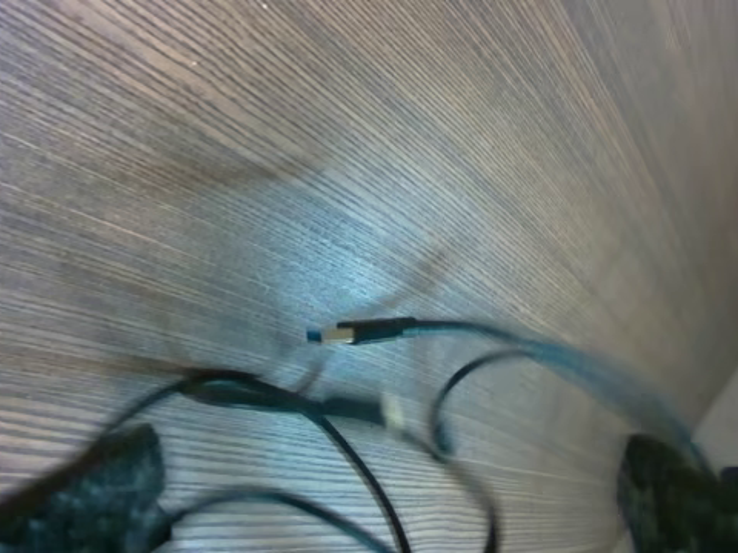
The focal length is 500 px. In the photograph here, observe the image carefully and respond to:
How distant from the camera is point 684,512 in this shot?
72 millimetres

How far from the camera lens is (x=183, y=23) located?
0.558 feet

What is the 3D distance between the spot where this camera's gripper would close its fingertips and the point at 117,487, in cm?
4.7

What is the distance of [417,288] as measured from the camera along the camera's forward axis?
0.28 meters

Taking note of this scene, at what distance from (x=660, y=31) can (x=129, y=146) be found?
1.052 feet

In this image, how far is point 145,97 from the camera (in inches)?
6.81

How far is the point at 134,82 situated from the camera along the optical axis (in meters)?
0.17

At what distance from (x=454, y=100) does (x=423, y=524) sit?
0.33 meters

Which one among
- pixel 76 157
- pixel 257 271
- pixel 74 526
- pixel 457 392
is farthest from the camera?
pixel 457 392

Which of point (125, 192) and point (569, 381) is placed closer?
point (125, 192)

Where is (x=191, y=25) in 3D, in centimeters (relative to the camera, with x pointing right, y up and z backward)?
(-6.0, 8.5, -17.1)

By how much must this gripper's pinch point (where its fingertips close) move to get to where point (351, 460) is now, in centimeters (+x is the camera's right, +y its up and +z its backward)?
(-1.5, -8.2, -21.9)

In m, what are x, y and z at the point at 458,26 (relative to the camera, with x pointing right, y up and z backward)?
(0.042, 0.116, -0.228)

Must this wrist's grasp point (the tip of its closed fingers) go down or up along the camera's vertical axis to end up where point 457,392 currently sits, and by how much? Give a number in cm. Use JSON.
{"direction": "down", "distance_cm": 4.8}

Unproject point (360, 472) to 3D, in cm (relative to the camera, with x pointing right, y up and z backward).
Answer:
(-0.5, -12.8, -32.5)

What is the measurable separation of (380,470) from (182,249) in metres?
0.21

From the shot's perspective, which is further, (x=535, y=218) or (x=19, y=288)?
(x=535, y=218)

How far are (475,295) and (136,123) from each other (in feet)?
0.70

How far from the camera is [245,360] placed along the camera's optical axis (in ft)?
0.79

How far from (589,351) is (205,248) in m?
0.36

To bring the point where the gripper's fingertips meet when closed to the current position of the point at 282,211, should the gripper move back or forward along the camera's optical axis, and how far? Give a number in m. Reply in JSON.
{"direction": "forward", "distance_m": 0.123}

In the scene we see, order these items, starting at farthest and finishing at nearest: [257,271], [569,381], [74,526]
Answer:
[569,381], [257,271], [74,526]

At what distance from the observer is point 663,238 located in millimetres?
428

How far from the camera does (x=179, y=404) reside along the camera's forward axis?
23.0cm

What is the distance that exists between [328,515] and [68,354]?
20.1 centimetres

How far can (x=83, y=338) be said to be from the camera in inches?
7.69

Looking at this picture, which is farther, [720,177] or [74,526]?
[720,177]
